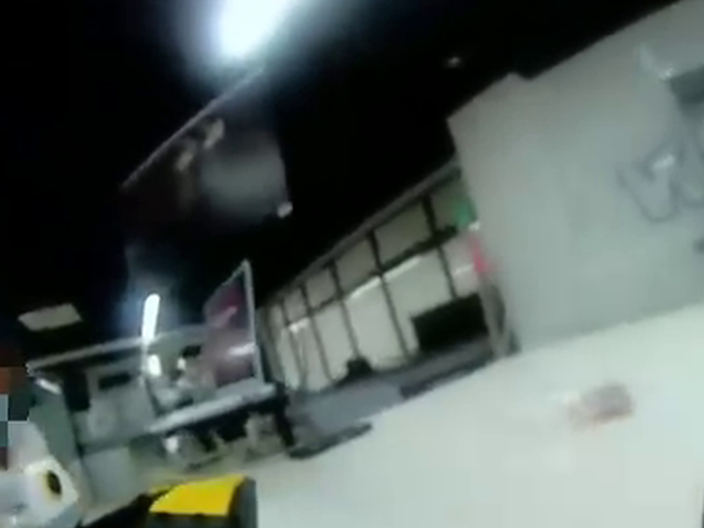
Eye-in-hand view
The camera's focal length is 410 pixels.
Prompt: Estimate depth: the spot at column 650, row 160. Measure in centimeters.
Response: 209.6 cm

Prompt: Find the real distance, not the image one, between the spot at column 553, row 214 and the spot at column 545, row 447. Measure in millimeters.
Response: 2554 mm

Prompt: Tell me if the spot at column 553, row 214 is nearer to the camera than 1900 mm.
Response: No

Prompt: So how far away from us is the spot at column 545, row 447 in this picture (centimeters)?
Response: 33.0 cm

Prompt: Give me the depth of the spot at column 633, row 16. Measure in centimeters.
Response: 200.6 cm

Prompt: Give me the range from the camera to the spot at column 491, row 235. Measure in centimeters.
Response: 287.9 cm

